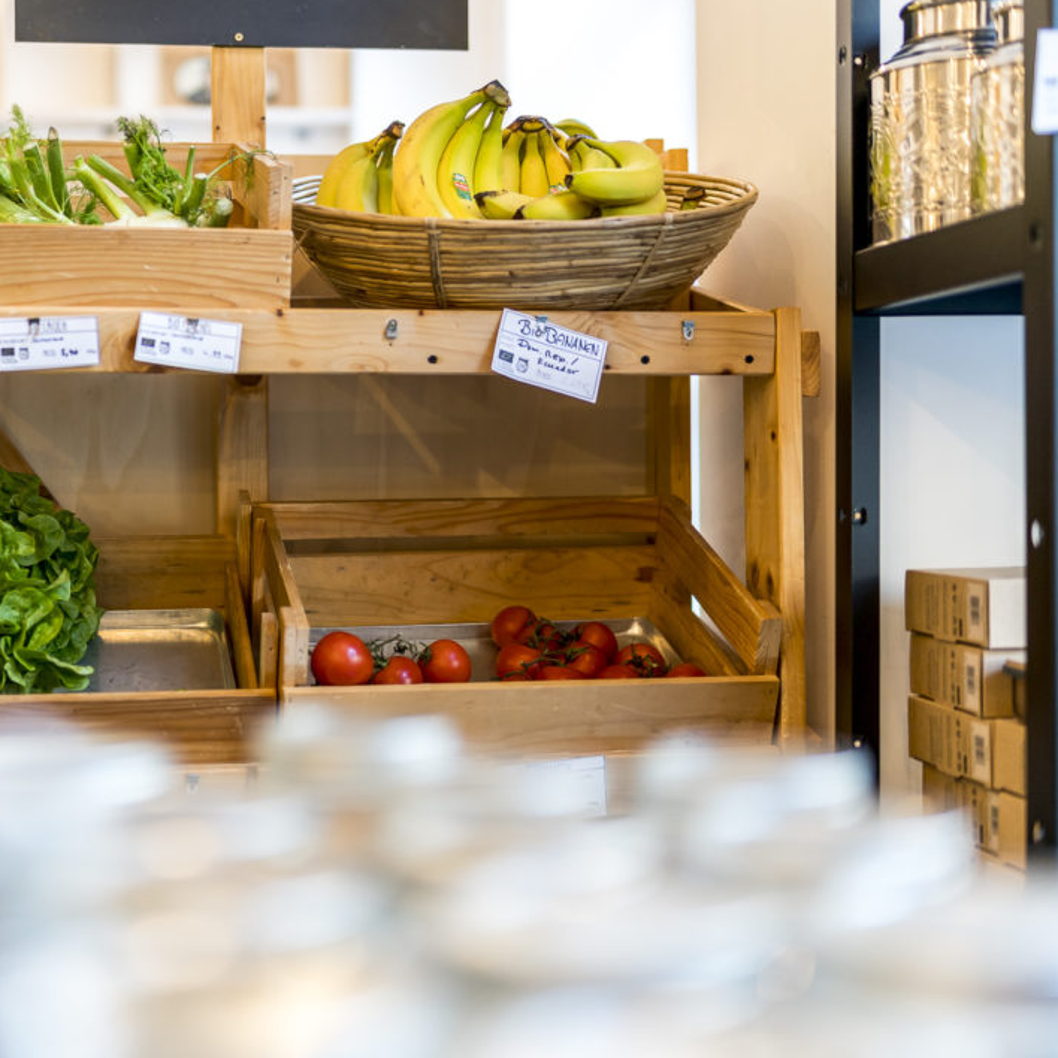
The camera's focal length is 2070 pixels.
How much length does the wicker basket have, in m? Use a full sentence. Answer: Lengthwise, the wicker basket comes in at around 0.47 m.
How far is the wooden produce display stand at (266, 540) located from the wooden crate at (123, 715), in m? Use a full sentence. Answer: From the wooden produce display stand at (266, 540) to the wooden crate at (123, 715) it is 0.33 m.
